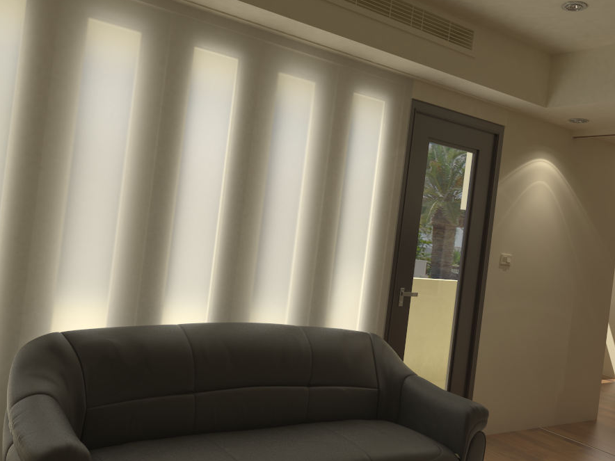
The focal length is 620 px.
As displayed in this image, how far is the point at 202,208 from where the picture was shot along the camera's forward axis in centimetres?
344

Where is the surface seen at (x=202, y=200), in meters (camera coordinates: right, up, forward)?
(-0.58, 0.17, 3.44)

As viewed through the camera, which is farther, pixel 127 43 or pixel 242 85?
pixel 242 85

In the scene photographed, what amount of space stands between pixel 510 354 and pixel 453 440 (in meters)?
1.97

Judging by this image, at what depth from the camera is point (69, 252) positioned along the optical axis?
3.07 m

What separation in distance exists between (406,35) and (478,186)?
57.2 inches

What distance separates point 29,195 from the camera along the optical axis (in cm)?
296

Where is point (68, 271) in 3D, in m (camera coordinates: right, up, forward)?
(-1.18, -0.20, 3.08)

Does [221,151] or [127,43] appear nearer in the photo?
[127,43]

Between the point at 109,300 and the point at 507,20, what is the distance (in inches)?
119

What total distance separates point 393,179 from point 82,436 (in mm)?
2479

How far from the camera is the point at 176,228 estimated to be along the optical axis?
3367mm

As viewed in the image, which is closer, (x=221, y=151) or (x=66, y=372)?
(x=66, y=372)

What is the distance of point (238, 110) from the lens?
3520mm

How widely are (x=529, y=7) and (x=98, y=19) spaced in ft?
8.29

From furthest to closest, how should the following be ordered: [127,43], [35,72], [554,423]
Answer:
1. [554,423]
2. [127,43]
3. [35,72]

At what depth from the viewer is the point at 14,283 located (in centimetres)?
295

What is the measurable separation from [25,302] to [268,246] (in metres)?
1.34

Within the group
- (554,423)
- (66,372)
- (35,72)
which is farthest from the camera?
(554,423)

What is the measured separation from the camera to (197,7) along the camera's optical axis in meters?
3.34

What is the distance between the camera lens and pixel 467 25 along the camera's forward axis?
407 centimetres

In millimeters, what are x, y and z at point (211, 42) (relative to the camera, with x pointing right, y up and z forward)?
(-529, 1036, 3405)

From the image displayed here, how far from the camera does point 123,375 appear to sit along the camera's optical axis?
285 centimetres
